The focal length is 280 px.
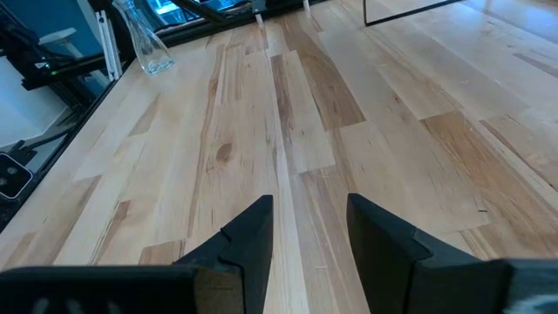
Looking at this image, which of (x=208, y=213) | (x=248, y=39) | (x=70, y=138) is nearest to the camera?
(x=208, y=213)

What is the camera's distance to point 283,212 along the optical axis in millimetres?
232

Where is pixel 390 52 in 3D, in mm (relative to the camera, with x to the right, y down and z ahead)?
(144, -143, 384)

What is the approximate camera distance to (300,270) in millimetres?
193

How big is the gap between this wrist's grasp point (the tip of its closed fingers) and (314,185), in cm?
13.7

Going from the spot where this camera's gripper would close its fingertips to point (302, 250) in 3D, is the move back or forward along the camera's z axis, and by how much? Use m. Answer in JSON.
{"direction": "forward", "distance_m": 0.094}

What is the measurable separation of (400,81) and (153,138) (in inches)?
12.44

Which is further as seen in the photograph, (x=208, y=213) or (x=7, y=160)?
(x=7, y=160)

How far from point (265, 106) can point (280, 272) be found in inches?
8.67

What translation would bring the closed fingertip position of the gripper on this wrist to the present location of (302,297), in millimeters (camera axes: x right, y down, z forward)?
(2, 70, 70)

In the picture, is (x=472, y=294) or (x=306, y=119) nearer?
(x=472, y=294)

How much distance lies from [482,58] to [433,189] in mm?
211

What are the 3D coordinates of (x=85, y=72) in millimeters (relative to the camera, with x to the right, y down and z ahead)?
(-481, -207, 680)

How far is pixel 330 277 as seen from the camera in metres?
0.184

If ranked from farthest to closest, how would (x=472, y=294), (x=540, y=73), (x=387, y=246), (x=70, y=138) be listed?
1. (x=70, y=138)
2. (x=540, y=73)
3. (x=387, y=246)
4. (x=472, y=294)

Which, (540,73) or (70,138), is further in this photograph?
(70,138)

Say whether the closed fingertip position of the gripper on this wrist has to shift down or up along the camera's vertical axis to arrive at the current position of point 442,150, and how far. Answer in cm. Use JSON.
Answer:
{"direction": "up", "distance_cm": 2.5}

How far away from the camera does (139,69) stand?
599mm

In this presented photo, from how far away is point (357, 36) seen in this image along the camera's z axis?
451mm

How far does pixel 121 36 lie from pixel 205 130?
45.6cm

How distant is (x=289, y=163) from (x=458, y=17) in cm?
35.4

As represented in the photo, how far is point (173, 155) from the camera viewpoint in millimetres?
332

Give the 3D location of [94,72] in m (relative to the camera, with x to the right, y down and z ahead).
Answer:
(-0.458, -0.207, 0.680)

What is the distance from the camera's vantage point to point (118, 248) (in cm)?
24.8

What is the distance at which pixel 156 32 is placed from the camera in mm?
693

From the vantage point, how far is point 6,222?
314 millimetres

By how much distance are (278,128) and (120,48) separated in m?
0.537
